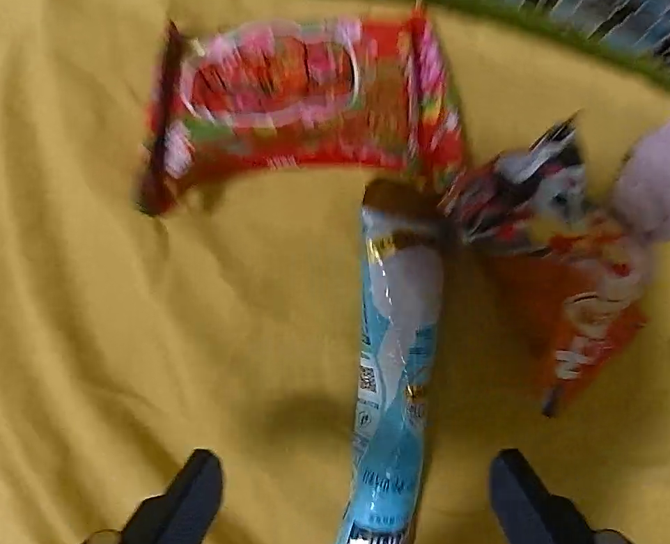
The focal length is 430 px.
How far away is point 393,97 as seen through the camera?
0.448 ft

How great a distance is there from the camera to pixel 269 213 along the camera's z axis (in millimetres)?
146

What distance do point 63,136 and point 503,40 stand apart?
0.588ft

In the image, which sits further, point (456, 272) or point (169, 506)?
point (456, 272)

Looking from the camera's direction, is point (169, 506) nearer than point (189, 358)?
Yes

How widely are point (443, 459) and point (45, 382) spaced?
160 mm

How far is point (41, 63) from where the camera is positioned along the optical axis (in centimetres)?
14.6

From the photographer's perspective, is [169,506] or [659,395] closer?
[169,506]

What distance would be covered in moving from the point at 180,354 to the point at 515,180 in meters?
0.129

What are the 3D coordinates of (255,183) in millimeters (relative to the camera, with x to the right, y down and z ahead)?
(-27, -31, 146)

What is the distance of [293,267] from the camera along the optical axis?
0.477 ft

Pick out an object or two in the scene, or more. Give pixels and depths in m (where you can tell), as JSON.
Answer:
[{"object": "orange bag", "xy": [567, 269], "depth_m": 0.126}, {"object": "yellow cloth", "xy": [3, 249], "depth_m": 0.142}, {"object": "red snack bag", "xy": [303, 102]}, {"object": "long blue packet", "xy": [390, 409], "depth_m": 0.126}]

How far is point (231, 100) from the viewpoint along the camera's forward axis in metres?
0.136

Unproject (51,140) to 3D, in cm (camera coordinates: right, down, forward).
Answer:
(-11.7, -5.9, 14.4)

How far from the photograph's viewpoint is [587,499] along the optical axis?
14.4cm

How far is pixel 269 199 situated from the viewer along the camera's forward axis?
146 mm

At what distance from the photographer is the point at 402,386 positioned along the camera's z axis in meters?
0.125

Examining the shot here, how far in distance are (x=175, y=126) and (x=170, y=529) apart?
12.4 centimetres
